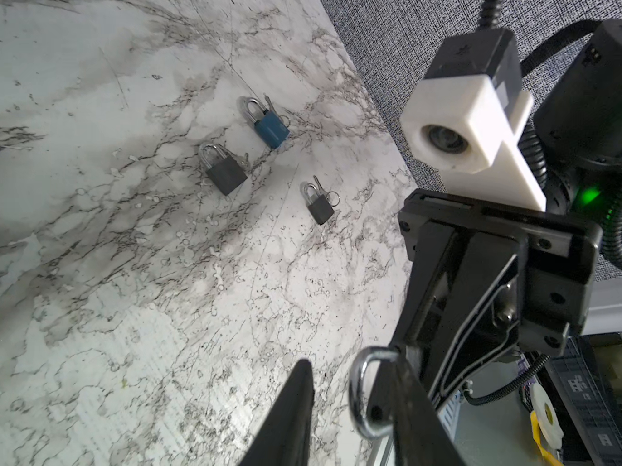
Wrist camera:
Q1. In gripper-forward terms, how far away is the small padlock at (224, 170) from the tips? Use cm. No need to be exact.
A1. 22

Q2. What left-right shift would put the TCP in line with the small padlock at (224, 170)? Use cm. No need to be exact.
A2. left by 12

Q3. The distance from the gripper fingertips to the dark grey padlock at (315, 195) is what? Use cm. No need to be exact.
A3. 32

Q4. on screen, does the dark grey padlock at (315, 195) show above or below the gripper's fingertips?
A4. above

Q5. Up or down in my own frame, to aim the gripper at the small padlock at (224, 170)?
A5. down

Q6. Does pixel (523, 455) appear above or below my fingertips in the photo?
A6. below

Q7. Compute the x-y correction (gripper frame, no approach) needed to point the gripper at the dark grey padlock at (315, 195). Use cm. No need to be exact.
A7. left by 4, down by 9

